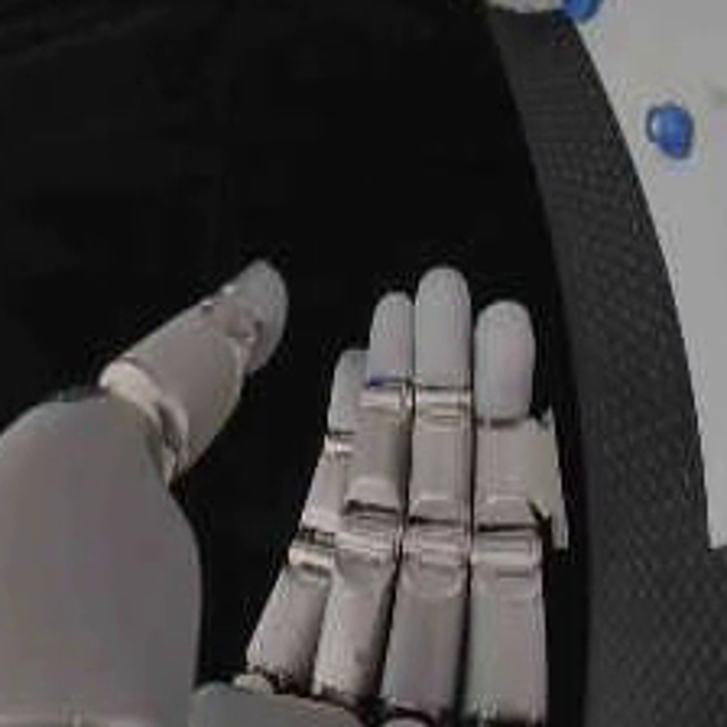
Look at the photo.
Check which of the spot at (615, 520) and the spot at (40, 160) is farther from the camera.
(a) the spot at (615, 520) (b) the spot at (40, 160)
(b) the spot at (40, 160)
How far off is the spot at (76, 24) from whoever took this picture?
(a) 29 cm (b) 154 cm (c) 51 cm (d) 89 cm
(d) 89 cm
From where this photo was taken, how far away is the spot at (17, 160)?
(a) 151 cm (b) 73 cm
(b) 73 cm
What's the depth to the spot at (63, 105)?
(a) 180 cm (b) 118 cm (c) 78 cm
(c) 78 cm
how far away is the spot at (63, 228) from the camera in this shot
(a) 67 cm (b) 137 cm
(a) 67 cm
